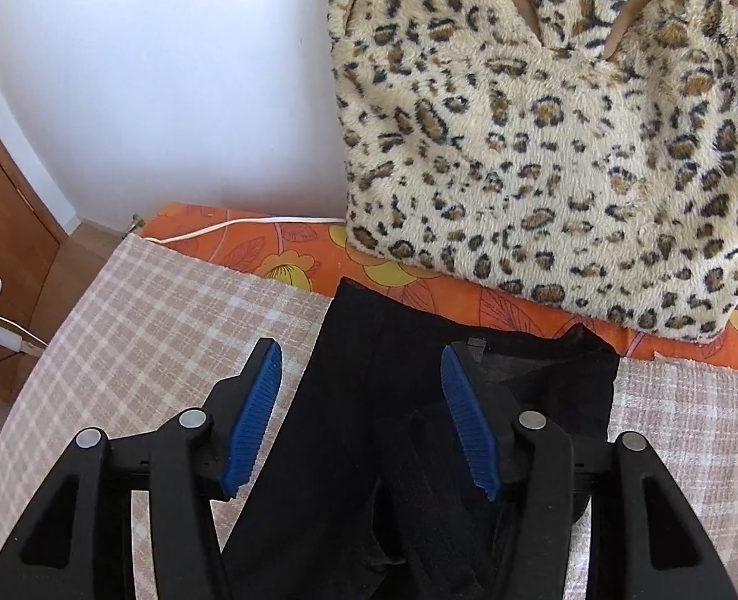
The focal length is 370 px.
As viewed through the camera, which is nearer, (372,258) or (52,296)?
(372,258)

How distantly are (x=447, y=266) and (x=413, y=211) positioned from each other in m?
0.052

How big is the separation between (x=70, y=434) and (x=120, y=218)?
2.919 feet

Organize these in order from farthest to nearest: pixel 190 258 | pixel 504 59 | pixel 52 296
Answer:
pixel 52 296 > pixel 190 258 > pixel 504 59

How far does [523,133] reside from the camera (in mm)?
211

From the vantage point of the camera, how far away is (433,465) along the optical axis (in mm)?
208

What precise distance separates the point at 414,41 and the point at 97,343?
448 mm

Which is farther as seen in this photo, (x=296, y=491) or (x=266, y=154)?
(x=266, y=154)

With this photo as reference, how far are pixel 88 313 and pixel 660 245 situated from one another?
1.993ft

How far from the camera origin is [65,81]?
18.44 inches

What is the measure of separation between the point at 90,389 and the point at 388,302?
0.333 meters

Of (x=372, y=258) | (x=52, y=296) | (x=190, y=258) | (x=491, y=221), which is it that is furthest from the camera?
(x=52, y=296)

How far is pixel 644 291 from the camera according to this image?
0.215 meters

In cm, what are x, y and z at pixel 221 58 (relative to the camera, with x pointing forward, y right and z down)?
(32.8, -16.9, -27.1)

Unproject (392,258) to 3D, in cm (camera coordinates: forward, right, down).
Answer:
(32.4, 2.1, -3.7)

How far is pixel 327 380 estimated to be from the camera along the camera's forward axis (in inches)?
10.31

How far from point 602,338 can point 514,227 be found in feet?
0.378

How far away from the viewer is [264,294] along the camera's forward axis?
335 millimetres

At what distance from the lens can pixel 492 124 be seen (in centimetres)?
21.6

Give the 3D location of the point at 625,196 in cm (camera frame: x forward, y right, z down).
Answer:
(19.9, 17.7, -6.4)

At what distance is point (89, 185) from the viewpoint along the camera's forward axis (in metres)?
0.866

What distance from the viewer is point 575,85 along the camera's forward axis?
0.174m

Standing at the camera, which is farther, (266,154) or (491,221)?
(266,154)
